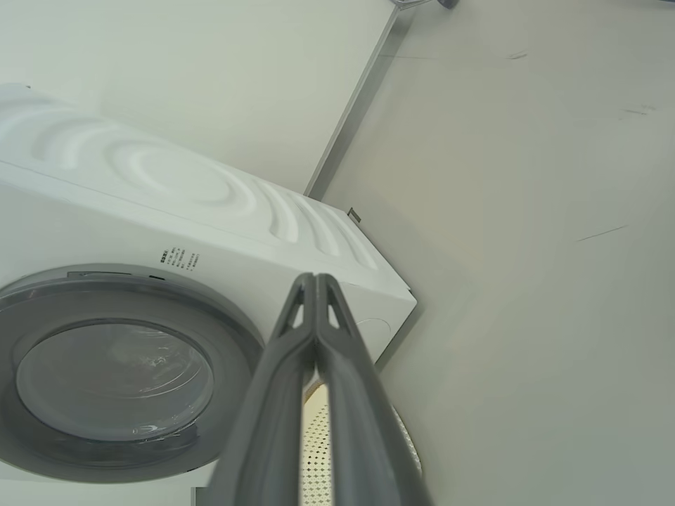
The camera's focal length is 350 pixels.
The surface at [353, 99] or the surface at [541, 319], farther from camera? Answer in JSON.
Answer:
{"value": "surface at [353, 99]"}
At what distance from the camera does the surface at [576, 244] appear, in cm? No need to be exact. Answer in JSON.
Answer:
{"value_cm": 46}
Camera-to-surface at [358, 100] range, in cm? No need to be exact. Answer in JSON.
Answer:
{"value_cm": 106}
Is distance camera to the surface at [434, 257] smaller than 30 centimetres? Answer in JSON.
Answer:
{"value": false}
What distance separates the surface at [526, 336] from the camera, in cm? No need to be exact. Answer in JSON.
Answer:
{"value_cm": 46}
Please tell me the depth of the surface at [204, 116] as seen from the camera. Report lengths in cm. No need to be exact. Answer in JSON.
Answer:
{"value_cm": 92}
